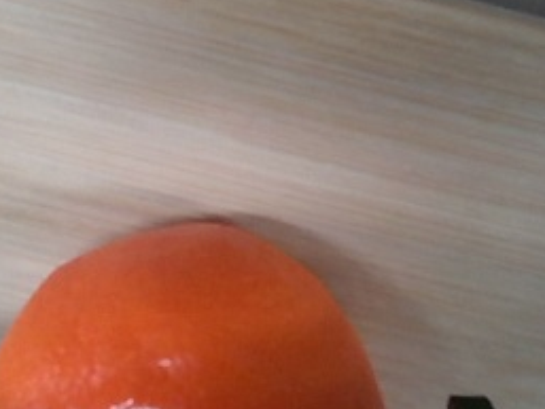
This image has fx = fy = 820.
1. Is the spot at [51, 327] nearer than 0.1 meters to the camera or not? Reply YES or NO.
NO
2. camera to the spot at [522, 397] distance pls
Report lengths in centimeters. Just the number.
18.5
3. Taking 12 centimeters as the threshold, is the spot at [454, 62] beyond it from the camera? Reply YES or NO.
YES
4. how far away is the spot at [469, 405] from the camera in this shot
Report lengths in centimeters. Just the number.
14.6
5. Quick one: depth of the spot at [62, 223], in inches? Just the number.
6.9
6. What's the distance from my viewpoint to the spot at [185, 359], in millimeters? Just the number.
131
